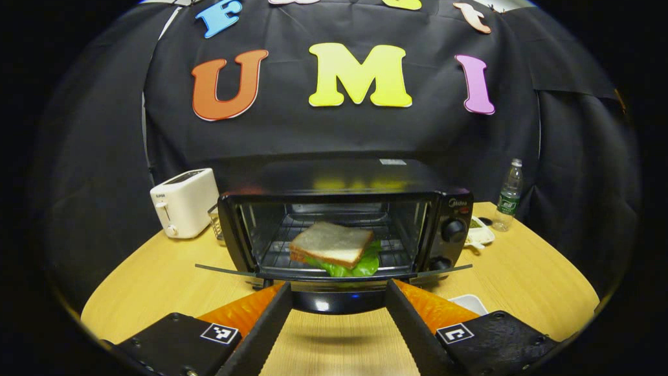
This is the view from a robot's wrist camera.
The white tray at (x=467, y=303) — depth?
7.6 inches
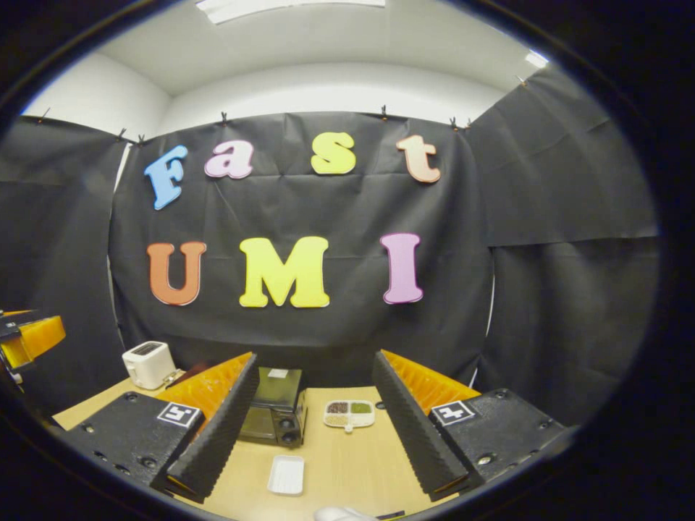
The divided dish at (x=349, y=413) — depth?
22.6 inches
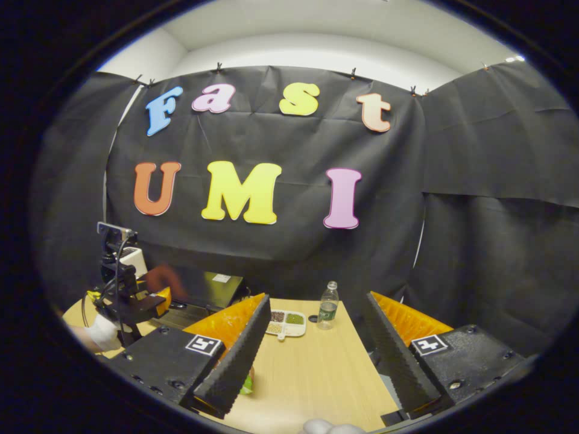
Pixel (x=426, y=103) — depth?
27.8 inches
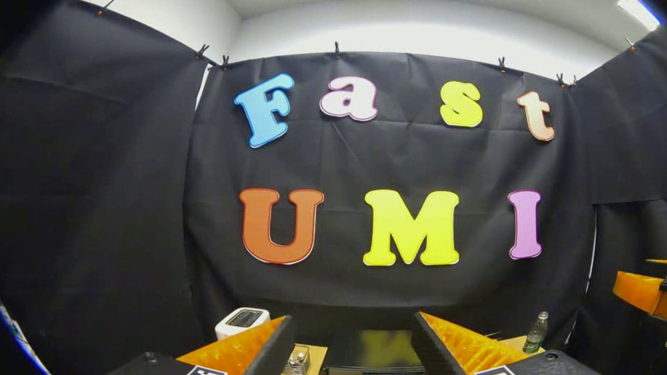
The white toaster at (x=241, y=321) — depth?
22.8 inches
